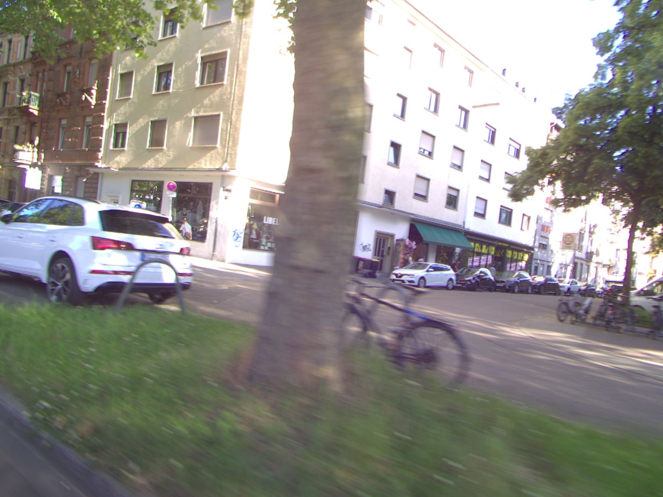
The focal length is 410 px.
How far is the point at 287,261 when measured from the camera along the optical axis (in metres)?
2.99

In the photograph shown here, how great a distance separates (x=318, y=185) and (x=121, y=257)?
14.4ft

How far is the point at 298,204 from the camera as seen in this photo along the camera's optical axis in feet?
9.93

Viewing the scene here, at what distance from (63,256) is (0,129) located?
123 feet

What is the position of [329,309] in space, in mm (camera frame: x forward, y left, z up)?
(3049, 11, -439)

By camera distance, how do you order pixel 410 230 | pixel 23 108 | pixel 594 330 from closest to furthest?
pixel 594 330, pixel 410 230, pixel 23 108

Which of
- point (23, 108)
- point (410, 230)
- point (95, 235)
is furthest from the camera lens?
point (23, 108)

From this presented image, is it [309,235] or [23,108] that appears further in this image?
[23,108]

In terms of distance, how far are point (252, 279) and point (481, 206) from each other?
23.6 metres

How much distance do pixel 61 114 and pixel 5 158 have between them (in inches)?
348

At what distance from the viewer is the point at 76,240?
20.2 ft

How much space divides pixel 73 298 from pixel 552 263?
45.7 m

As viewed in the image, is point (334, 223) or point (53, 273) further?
point (53, 273)

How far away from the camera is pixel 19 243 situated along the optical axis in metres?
6.85

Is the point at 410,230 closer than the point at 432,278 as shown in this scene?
No

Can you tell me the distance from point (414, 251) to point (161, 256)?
895 inches

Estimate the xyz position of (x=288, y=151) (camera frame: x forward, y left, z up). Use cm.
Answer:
(310, 32, 70)

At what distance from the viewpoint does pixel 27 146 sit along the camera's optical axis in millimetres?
30541

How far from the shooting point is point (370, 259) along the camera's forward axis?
79.1 feet

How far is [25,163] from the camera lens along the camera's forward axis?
30.4 m

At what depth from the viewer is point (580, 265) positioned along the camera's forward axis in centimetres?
4816

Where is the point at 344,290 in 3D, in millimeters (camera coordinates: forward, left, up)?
(3221, -107, -322)

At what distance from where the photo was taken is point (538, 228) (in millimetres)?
39328
